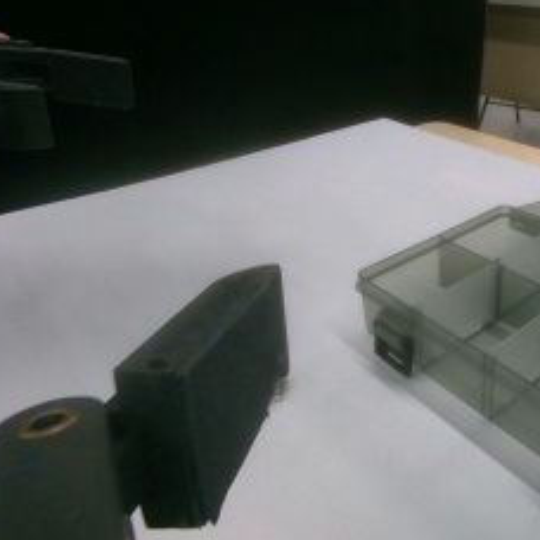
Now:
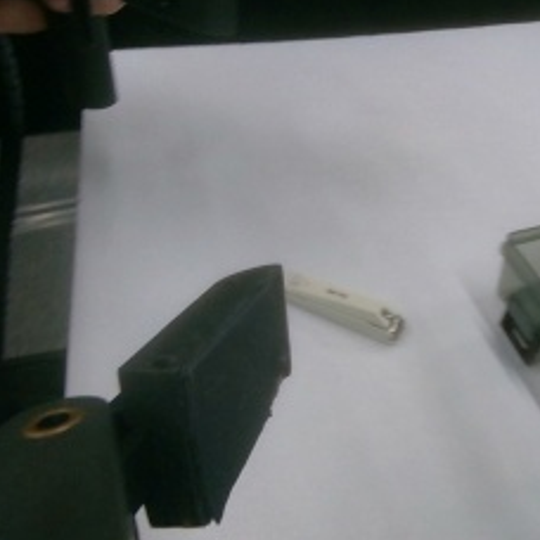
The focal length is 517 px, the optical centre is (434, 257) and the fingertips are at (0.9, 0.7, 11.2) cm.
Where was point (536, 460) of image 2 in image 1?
[436, 449]
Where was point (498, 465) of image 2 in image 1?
[404, 464]
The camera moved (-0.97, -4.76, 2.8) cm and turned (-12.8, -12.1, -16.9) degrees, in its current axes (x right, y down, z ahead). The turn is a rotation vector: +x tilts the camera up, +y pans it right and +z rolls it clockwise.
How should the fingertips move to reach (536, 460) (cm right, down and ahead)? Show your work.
Match in image 1: (436, 449)
Lens distortion: small
With the camera's turn undone = (436, 449) rotated by (12.8, 12.1, 16.9) degrees = (505, 337)
Shift in y = 337 − 460 = -123 px
Pixels from centre = 337 − 257 = 80 px
Depth = (focal length × move down − pixels from centre × move ahead) / shift = (517 × (-4.76) − 80 × 2.8) / (-123) = (-2460.92 − 224) / (-123) = -2684.92 / (-123) = 21.8 cm
Right of the camera = (x − centre x) × depth / focal length = (536 − 434) × 21.8 / 517 = 4.3 cm
Down from the camera = (y − centre y) × depth / focal length = (460 − 257) × 21.8 / 517 = 8.6 cm
Offset = (right, down, depth) − fingertips = (4.3, 8.6, 21.8) − (0.9, 0.7, 11.2) = (3.4, 7.9, 10.6) cm
Is that point where the fingertips would close? no
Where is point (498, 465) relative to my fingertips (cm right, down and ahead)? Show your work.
Match in image 1: (404, 464)
Lens distortion: small
With the camera's turn undone = (404, 464) rotated by (12.8, 12.1, 16.9) degrees = (472, 339)
Shift in y = 339 − 465 = -126 px
Pixels from centre = 339 − 257 = 82 px
Depth = (focal length × move down − pixels from centre × move ahead) / shift = (517 × (-4.76) − 82 × 2.8) / (-126) = (-2460.92 − 229.6) / (-126) = -2690.52 / (-126) = 21.4 cm
Right of the camera = (x − centre x) × depth / focal length = (498 − 434) × 21.4 / 517 = 2.6 cm
Down from the camera = (y − centre y) × depth / focal length = (465 − 257) × 21.4 / 517 = 8.6 cm
Offset = (right, down, depth) − fingertips = (2.6, 8.6, 21.4) − (0.9, 0.7, 11.2) = (1.7, 7.9, 10.2) cm
Is that point where the fingertips would close? no
